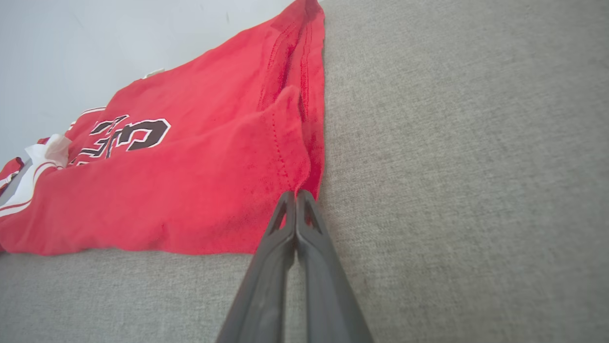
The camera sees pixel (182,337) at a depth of 10.7 centimeters.
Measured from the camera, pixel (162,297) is 12.4 centimeters away.
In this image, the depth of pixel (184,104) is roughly 23.2 centimeters.
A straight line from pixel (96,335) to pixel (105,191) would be 9.8 centimeters long.
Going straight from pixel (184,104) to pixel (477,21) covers 23.8 centimeters.
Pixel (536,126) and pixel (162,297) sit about 19.9 centimeters from each other.
